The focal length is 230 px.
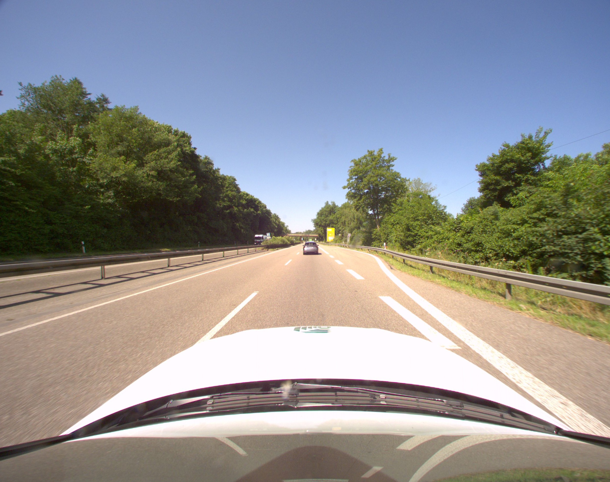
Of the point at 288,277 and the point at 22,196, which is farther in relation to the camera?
the point at 22,196

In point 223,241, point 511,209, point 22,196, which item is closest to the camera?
point 511,209

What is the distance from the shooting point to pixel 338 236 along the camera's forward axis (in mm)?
73929

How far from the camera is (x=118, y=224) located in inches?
1110

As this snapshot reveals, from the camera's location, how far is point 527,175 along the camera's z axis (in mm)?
21260

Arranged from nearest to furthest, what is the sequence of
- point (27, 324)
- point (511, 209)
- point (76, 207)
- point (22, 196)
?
point (27, 324) → point (511, 209) → point (22, 196) → point (76, 207)

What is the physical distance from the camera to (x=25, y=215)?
18293 millimetres

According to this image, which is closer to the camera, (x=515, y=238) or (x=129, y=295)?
(x=129, y=295)

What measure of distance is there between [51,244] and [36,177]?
6.02 meters

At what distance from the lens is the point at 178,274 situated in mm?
11017

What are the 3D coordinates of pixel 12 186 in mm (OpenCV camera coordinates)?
(-24641, -4392, 18971)

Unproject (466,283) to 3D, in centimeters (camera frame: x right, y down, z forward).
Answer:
(514, 142, 745)

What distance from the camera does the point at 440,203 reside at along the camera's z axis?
15.3 m

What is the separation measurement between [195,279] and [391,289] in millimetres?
7575

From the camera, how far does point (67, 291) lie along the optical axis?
6.94 metres

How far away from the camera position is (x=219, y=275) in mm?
10325

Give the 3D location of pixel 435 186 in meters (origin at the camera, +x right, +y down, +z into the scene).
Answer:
(32.82, -13.83, 59.64)

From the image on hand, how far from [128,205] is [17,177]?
39.2ft

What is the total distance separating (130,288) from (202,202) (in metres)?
47.6

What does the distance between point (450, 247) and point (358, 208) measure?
68.6 feet

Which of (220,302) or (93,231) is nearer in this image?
(220,302)

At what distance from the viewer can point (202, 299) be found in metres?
6.21

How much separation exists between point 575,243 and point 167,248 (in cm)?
4167
